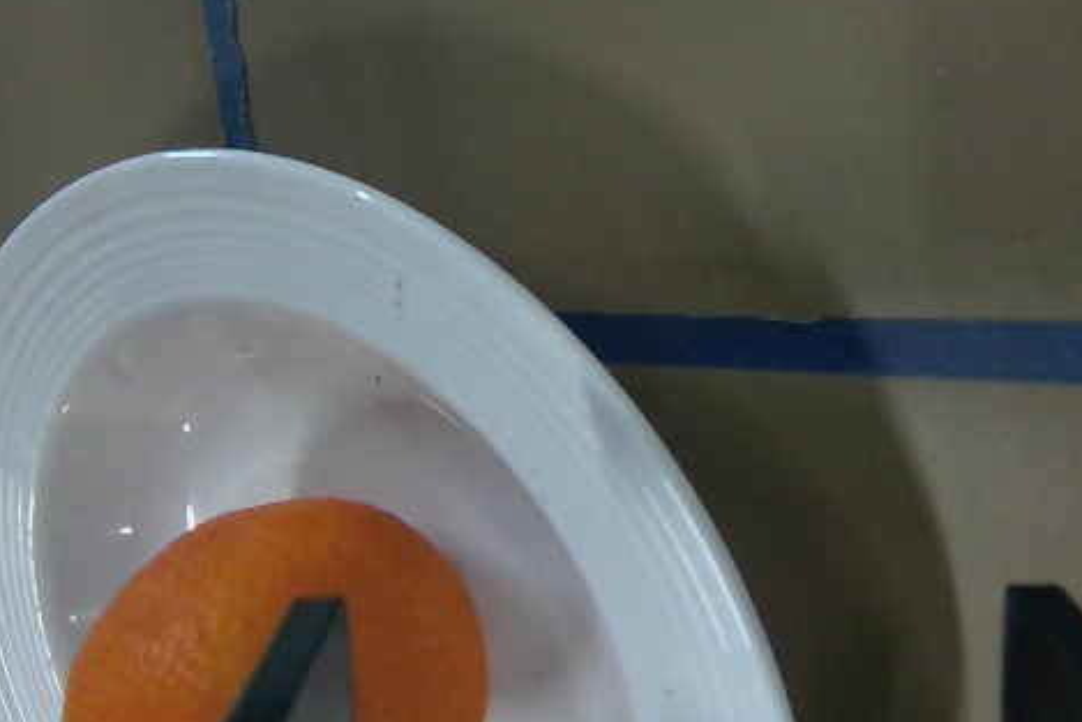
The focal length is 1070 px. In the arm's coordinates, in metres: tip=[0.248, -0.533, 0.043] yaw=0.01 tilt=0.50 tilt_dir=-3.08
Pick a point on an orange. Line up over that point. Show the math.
Orange: at (162, 665)
Spot straight below the gripper: (688, 595)
Offset right in the image ≈ -0.083 m
Offset up in the image ≈ -0.017 m
Image right, in the arm's axes = (cos(yaw), sin(yaw)) = (cos(0.01), sin(0.01)) = (1.000, 0.010)
Image up, in the arm's axes = (-sin(yaw), cos(yaw)) = (-0.010, 1.000)
Move = offset right × image right + offset up × image up = -0.083 × (1.000, 0.010) + (-0.017) × (-0.010, 1.000) = (-0.083, -0.018) m
Goal = tip + move = (0.248, -0.533) + (-0.083, -0.018) = (0.165, -0.551) m
Length of the move = √((-0.083)² + (-0.018)²) = 0.085 m
Already lined up (within 0.02 m)? 0.085 ≥ 0.02, so no
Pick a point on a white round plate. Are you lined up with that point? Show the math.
White round plate: at (208, 333)
Spot straight below the gripper: (688, 595)
Offset right in the image ≈ -0.110 m
Offset up in the image ≈ 0.029 m
Image right, in the arm's axes = (cos(yaw), sin(yaw)) = (cos(0.01), sin(0.01)) = (1.000, 0.010)
Image up, in the arm's axes = (-sin(yaw), cos(yaw)) = (-0.010, 1.000)
Move = offset right × image right + offset up × image up = -0.110 × (1.000, 0.010) + 0.029 × (-0.010, 1.000) = (-0.110, 0.028) m
Goal = tip + move = (0.248, -0.533) + (-0.110, 0.028) = (0.138, -0.505) m
Length of the move = √((-0.110)² + 0.028²) = 0.114 m
Lined up (within 0.02 m)? 0.114 ≥ 0.02, so no
